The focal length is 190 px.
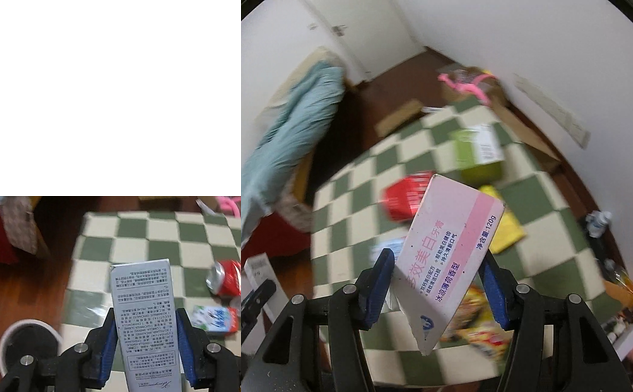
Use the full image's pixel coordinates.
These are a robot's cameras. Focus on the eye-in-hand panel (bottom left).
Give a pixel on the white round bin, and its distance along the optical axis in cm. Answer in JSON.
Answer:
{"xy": [7, 334], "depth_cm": 51.1}

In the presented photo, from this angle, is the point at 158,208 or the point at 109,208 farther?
the point at 109,208

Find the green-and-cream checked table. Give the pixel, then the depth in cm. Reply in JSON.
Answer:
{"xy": [144, 228], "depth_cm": 45.0}

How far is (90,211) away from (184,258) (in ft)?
3.08

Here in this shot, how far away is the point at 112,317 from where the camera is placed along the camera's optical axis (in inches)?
4.24

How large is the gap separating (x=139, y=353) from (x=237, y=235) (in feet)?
1.60

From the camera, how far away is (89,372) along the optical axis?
0.07 meters

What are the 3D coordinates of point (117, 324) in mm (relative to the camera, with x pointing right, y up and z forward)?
(-2, -18, 105)

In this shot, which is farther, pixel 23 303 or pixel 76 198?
pixel 76 198

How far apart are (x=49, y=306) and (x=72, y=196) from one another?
2.868 feet

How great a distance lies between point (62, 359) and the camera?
7.5 cm

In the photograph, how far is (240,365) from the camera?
6.5 cm

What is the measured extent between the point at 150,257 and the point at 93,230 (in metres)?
0.17

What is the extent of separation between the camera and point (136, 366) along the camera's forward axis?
10.7cm

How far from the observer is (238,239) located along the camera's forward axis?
0.42 meters

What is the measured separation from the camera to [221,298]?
0.35 meters

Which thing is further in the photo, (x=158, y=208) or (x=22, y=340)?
(x=158, y=208)

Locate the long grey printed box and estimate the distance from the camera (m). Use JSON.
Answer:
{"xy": [144, 325], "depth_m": 0.104}

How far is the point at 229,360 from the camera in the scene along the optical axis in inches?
2.54

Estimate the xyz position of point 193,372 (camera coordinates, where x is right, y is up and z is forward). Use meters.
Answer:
(0.029, -0.035, 0.070)
